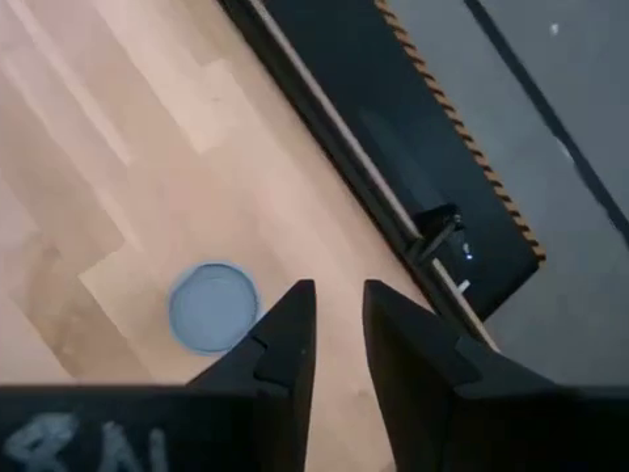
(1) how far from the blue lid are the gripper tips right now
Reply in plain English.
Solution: The gap from the gripper tips to the blue lid is around 7.8 inches.
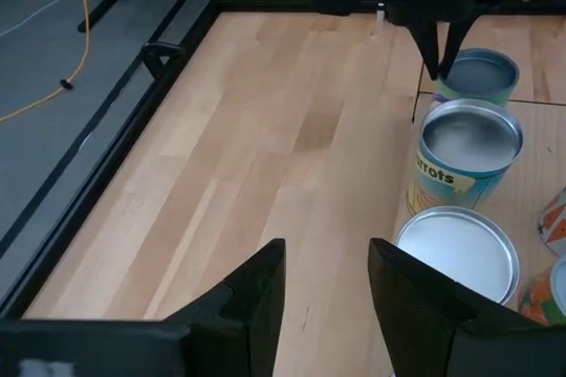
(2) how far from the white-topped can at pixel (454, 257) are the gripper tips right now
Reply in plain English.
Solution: The gap from the gripper tips to the white-topped can at pixel (454, 257) is around 5.0 inches.
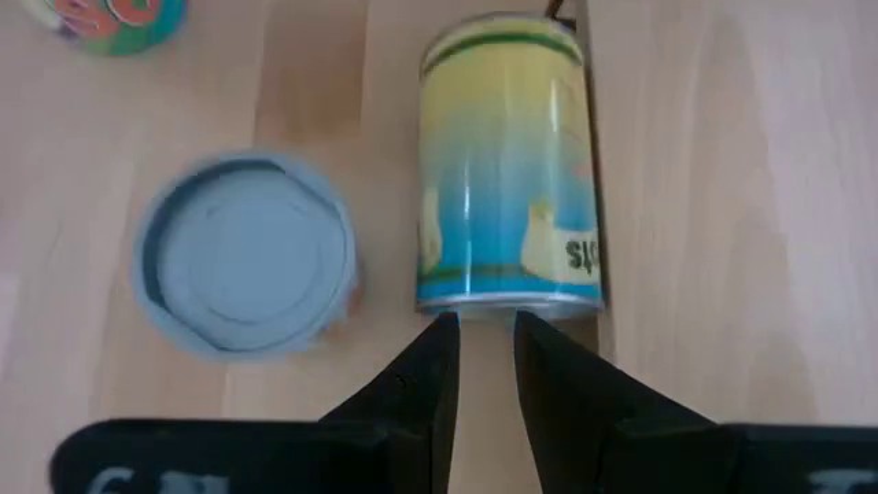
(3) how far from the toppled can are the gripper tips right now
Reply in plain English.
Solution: The gap from the gripper tips to the toppled can is around 2.3 inches.
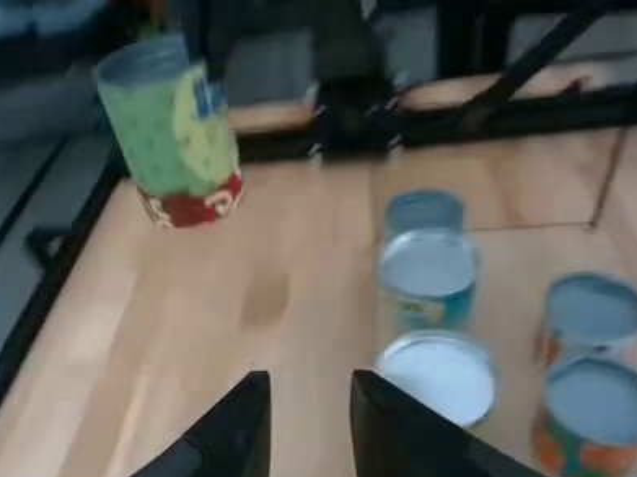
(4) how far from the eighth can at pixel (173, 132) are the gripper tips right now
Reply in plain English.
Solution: The gap from the gripper tips to the eighth can at pixel (173, 132) is around 6.5 inches.
